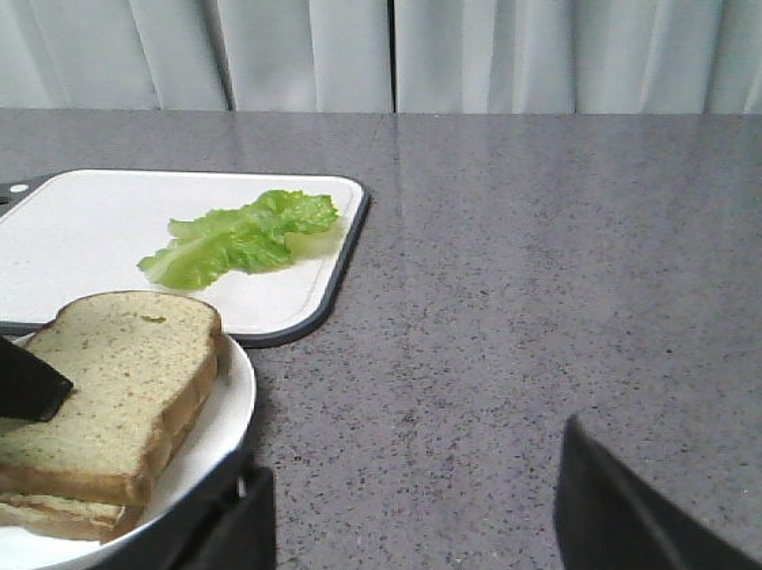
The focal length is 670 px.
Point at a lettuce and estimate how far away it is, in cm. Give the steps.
Position in the image: (243, 238)
Opposite edges: (140, 269), (335, 211)
Span in the image = sqrt((335 - 140)**2 + (269 - 211)**2) = 203 px
True span ~ 15.0 cm
Depth = focal length * true span / span in the image = 670 * 15.0 / 203 = 49.5 cm
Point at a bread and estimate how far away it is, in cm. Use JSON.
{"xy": [137, 353], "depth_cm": 36.8}
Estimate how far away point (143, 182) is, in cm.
62.9
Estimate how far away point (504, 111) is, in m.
0.775
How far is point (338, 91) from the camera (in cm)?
78.0
